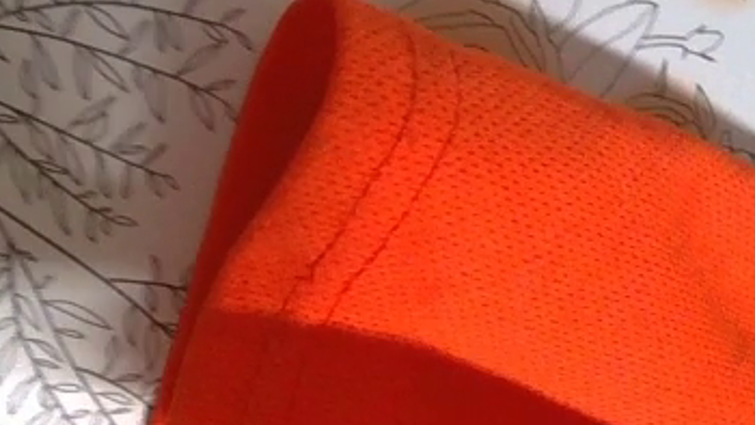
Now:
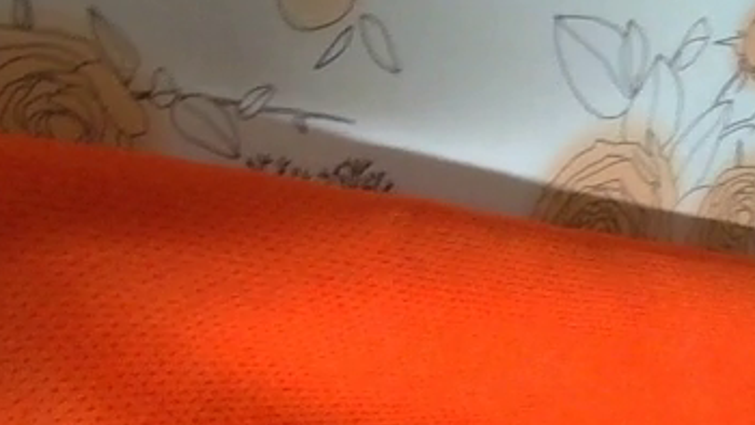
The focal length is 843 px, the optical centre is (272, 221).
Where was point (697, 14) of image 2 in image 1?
out of view
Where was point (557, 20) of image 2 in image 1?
out of view
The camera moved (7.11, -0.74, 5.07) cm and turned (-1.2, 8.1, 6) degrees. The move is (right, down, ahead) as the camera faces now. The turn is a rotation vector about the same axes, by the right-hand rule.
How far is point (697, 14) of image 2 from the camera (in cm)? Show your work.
Same point in image 1: out of view, so can't triangulate
Depth ≈ 15.2 cm
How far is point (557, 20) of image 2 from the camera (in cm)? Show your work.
Same point in image 1: out of view, so can't triangulate
Depth ≈ 13.6 cm
